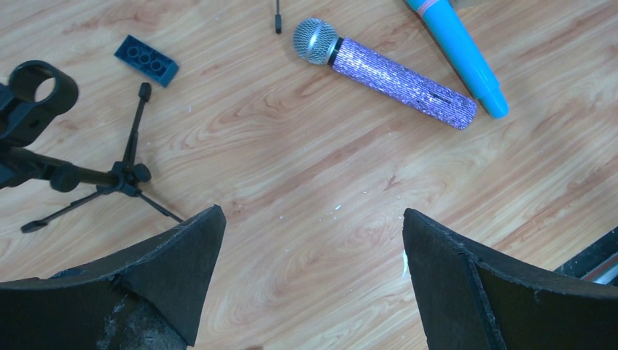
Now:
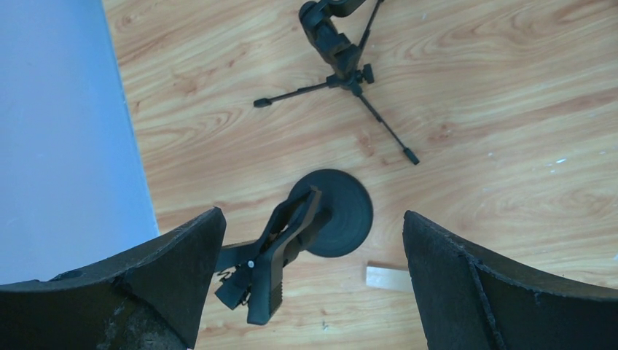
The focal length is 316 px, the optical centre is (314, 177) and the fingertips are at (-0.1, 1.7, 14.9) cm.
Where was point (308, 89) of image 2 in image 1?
[83, 200]
